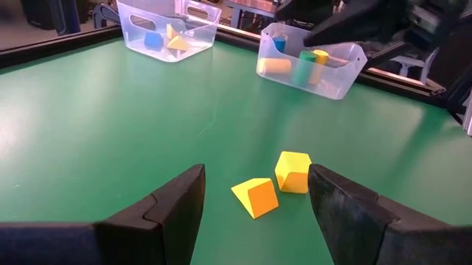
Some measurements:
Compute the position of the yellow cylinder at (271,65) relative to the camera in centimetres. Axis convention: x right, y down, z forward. (6.4, -13.4, 46.2)
